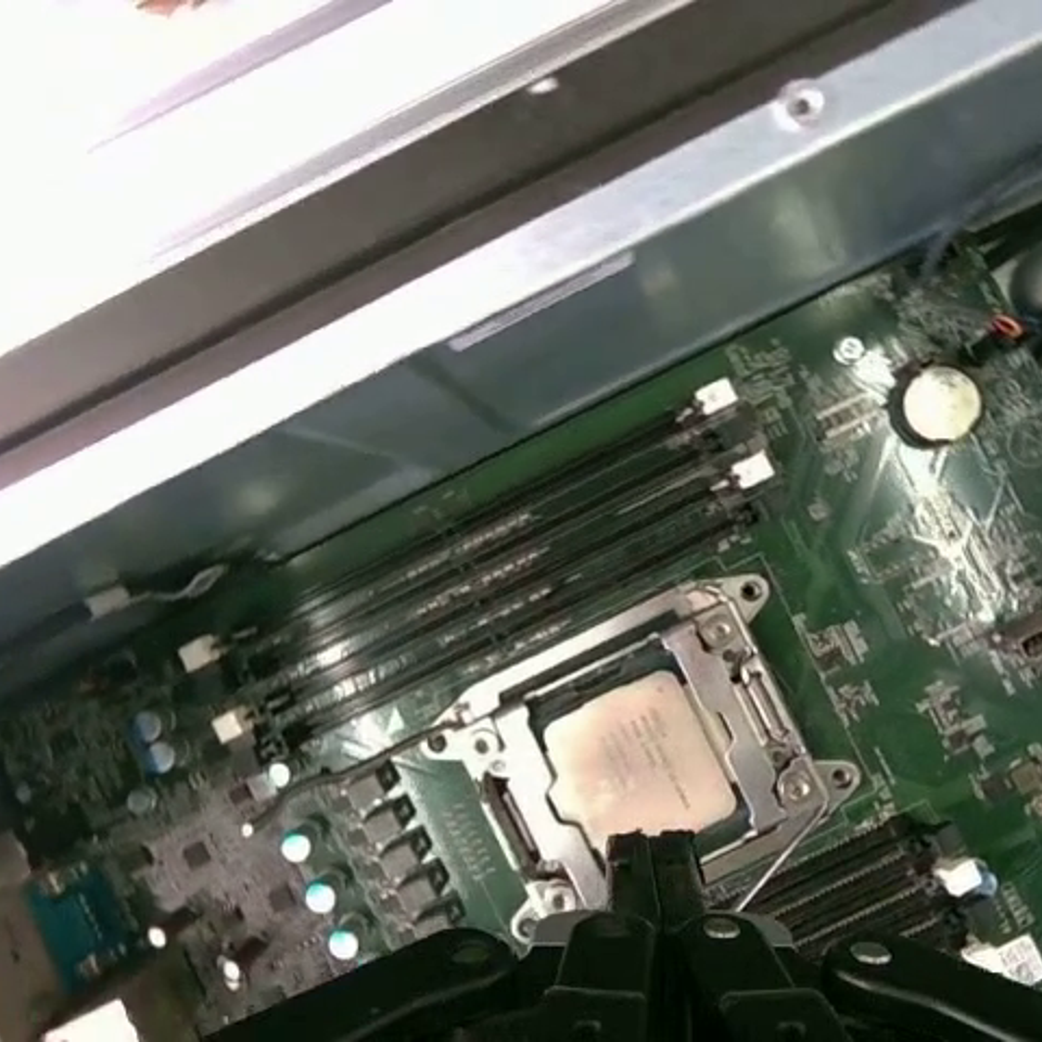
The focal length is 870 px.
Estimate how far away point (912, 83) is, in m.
0.08
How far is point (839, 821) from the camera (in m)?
0.23
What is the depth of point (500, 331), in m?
0.13
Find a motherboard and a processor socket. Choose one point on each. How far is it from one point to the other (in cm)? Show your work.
Motherboard: pixel (802, 606), depth ~ 23.1 cm
Processor socket: pixel (647, 726), depth ~ 22.4 cm
Difference across the image ~ 5.2 cm
Depth difference = 23.1 - 22.4 = 0.7 cm
Total distance = sqrt(difference across the image**2 + depth difference**2) = sqrt(5.2**2 + 0.7**2) = 5.2 cm
